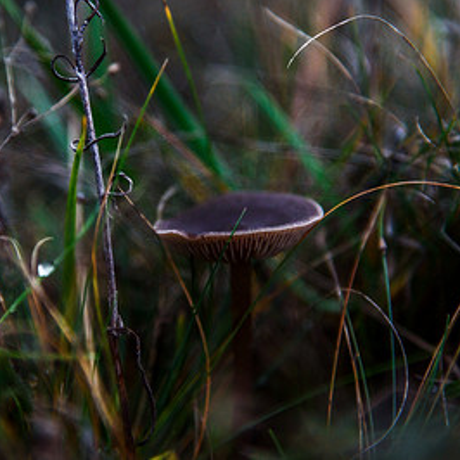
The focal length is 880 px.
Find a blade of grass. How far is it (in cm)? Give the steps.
Pixel: (71, 222)
Edges: (68, 320), (83, 120)
Apparent span = √((83 − 68)² + (320 − 120)²) = 201 px
Real span ≈ 4.4 cm
Distance = focal length × real span ÷ apparent span = 880 × 4.4 ÷ 201 = 19.3 cm
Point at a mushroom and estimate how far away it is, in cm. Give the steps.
Pixel: (239, 248)
Edges: (237, 393), (246, 192)
Apparent span = √((246 − 237)² + (393 − 192)²) = 201 px
Real span ≈ 5.0 cm
Distance = focal length × real span ÷ apparent span = 880 × 5.0 ÷ 201 = 21.9 cm
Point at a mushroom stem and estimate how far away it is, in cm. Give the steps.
Pixel: (242, 334)
Edges: (241, 261), (241, 419)
Apparent span = 419 − 261 = 158 px
Real span ≈ 4.0 cm
Distance = focal length × real span ÷ apparent span = 880 × 4.0 ÷ 158 = 22.3 cm
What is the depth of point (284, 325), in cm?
24.9
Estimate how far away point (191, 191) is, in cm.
26.9
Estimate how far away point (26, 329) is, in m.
0.200
